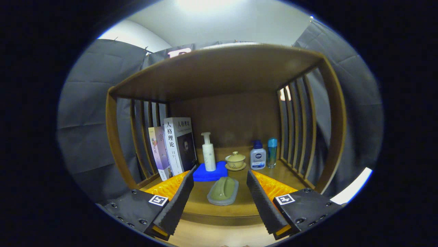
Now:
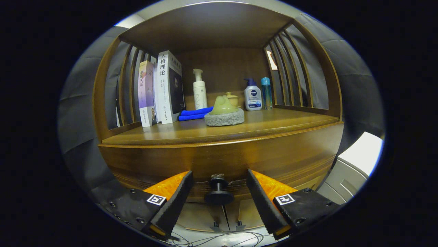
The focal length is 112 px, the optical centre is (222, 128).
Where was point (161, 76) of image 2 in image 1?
[171, 147]
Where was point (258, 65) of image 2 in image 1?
[269, 115]
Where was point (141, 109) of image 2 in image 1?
[159, 170]
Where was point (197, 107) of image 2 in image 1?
[206, 167]
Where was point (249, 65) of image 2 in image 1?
[260, 115]
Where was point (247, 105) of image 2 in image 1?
[251, 165]
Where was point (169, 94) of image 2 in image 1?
[181, 162]
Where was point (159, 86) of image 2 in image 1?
[171, 156]
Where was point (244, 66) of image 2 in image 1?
[254, 117]
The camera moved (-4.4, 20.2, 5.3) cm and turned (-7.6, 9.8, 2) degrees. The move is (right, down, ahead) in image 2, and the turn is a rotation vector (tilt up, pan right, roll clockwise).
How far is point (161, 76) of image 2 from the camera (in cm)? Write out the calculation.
Same point in image 1: (171, 147)
Lens distortion: too large to triangulate
Estimated depth ~ 25.3 cm
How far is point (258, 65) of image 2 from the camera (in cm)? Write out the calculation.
Same point in image 1: (269, 115)
Lens distortion: too large to triangulate
Estimated depth ~ 42.8 cm
